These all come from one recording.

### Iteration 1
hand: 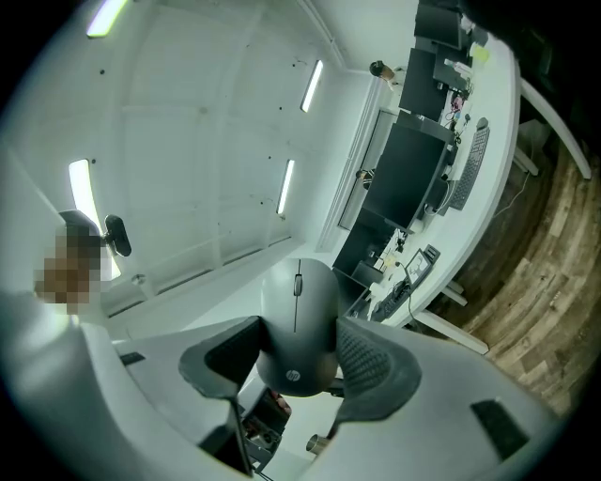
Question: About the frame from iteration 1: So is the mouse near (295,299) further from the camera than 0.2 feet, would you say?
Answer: Yes

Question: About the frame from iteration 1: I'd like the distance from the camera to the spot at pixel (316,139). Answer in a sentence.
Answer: The spot at pixel (316,139) is at a depth of 10.8 feet.


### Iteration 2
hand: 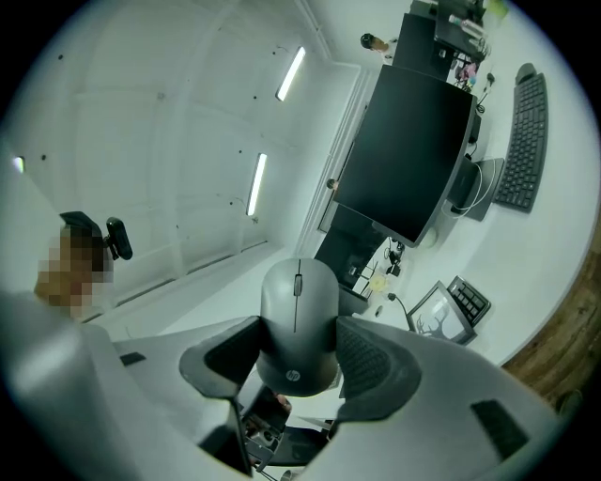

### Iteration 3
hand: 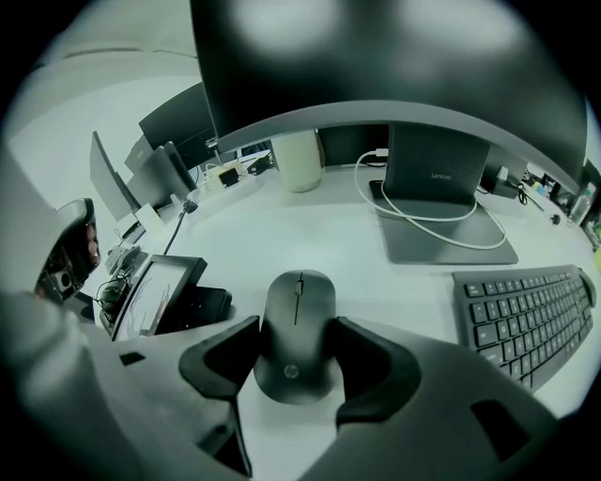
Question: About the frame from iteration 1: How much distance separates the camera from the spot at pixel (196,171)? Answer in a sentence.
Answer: From where the picture was taken, the spot at pixel (196,171) is about 5.7 feet away.

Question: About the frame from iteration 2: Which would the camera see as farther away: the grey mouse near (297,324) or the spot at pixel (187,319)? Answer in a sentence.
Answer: Seen from the camera, of the grey mouse near (297,324) and the spot at pixel (187,319) the further one is the spot at pixel (187,319).

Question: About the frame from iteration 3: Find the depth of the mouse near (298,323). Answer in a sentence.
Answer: The distance between the lens and the mouse near (298,323) is 0.3 feet.

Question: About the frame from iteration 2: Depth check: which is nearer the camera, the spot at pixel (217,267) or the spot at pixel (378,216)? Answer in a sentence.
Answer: Comparing the spot at pixel (217,267) with the spot at pixel (378,216), the nearer to the camera is the spot at pixel (378,216).

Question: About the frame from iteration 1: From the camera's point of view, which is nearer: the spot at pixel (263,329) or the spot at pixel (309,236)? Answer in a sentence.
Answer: Measured from the camera, the closer of the spot at pixel (263,329) and the spot at pixel (309,236) is the spot at pixel (263,329).

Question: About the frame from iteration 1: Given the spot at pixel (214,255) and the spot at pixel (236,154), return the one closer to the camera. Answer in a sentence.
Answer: Weighing the spot at pixel (214,255) against the spot at pixel (236,154) for camera distance, the nearer is the spot at pixel (236,154).

